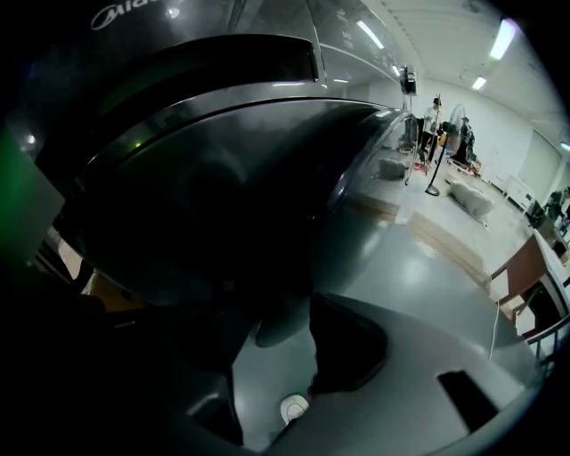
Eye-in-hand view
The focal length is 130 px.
how far away is the point at (381, 271) from the camera in this shot
I need it in mm. The point at (381, 271) appears at a camera distance of 664 millimeters.
What's the depth to the point at (394, 228)? I need it in mm. In camera coordinates, the point at (394, 228) has a depth of 896 millimeters.
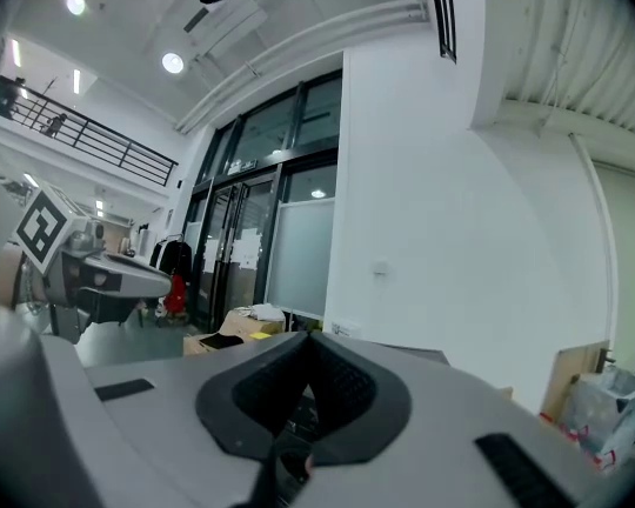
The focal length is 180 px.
how far away is the point at (281, 329) from the camera in this shot
I need it in mm. The point at (281, 329) appears at a camera distance of 1541 millimeters.
What's the depth to the point at (255, 106)? I need it in mm. In camera coordinates, the point at (255, 106) has a depth of 2767 millimeters.
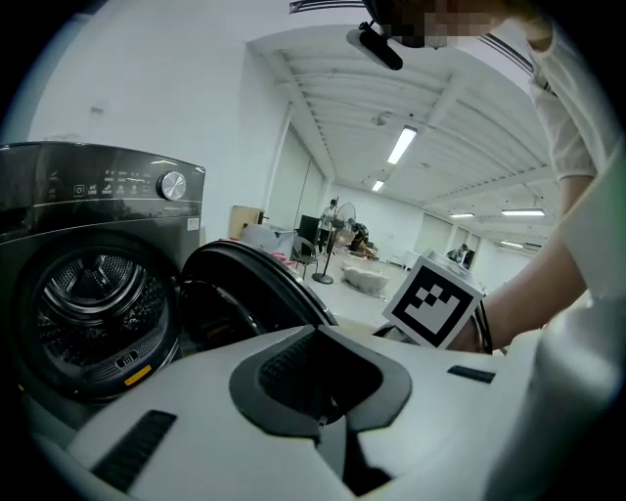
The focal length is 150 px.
how far away is the point at (229, 141) from the camera in this shot
I need it in mm. The point at (229, 141) appears at a camera distance of 1106 millimeters.
What's the depth to the point at (309, 212)? I need it in mm. In camera coordinates, the point at (309, 212) has a depth of 4591 millimeters.
